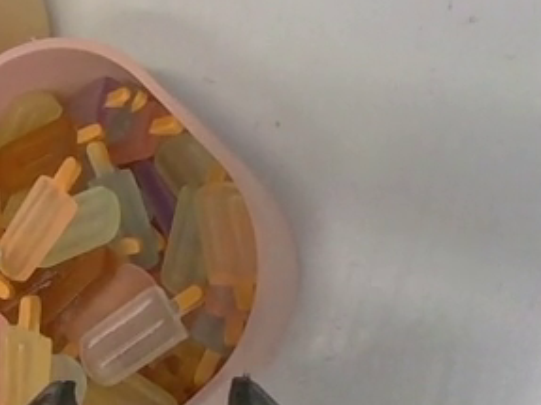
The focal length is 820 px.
The point at column 511, row 36 — depth?
21 cm.
How far off is the point at column 95, row 66 from whoever took this picture?
20 cm.
Tell me if the point at column 83, row 106 is nearer to the camera than 30 cm. (yes/no)
Yes.
Does the point at column 268, row 404 fall at a range of less than 6 cm from the camera? (yes/no)
No.
Give an estimate of the distance between the point at column 511, row 36 and the point at column 83, row 106.
11 cm.
Camera-to-point at column 336, row 168 range?
22 cm.
